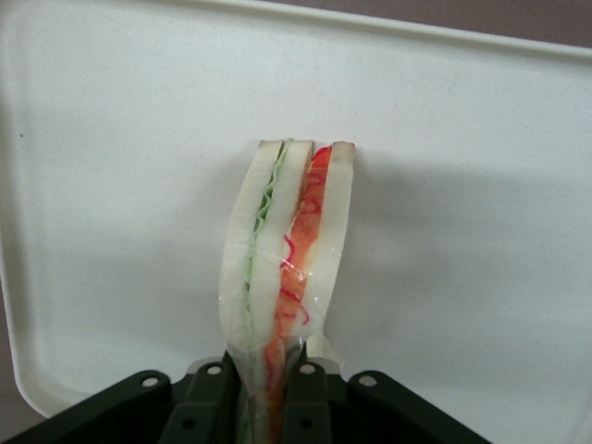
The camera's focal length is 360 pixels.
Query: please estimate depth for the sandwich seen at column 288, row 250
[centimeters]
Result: 13.9 cm
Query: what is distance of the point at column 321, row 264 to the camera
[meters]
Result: 0.138 m
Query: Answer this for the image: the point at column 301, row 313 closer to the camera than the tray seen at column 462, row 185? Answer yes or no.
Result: yes
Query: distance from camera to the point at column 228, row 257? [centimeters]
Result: 13.7 cm
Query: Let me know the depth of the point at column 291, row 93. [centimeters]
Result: 18.1 cm
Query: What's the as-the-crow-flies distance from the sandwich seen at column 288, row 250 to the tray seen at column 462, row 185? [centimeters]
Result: 11.0 cm
